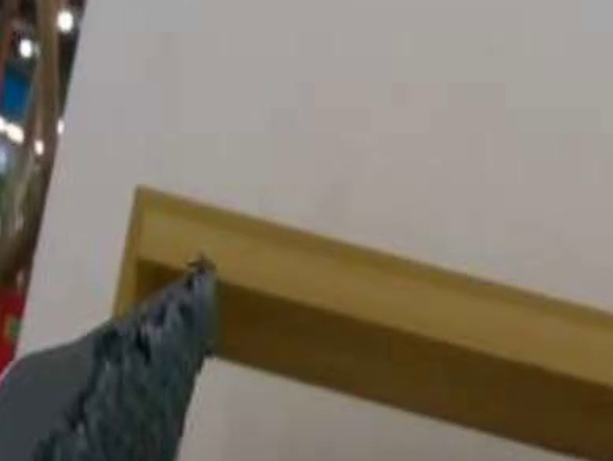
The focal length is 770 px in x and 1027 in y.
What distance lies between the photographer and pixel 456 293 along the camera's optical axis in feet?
4.467

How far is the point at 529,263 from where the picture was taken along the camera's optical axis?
1.949 metres

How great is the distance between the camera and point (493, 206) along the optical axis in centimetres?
199.5

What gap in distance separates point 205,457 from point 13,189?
109.5cm

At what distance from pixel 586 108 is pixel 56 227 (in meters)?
1.439

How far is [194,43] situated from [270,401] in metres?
0.762

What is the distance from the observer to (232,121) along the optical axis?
7.141 ft

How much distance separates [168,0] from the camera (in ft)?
7.415

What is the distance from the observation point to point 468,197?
2.013m

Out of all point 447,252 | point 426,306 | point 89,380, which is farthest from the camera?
point 447,252

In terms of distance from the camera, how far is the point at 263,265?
1.449 meters

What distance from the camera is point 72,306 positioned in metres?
2.197

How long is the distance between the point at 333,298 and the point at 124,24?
3.721 feet

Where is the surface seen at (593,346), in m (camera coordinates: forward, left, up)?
(1.303, -0.511, -0.155)

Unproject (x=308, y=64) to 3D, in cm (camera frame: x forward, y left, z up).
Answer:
(215.3, -1.5, 33.5)

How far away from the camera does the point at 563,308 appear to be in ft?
4.341

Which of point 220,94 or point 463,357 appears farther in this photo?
point 220,94

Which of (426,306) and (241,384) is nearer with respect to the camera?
(426,306)

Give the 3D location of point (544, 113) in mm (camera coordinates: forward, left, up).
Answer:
(1999, -634, 238)

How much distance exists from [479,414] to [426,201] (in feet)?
1.735

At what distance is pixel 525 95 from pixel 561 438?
0.739 metres

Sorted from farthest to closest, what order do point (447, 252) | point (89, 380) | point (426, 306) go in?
1. point (447, 252)
2. point (426, 306)
3. point (89, 380)

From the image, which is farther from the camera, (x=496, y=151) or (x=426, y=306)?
(x=496, y=151)
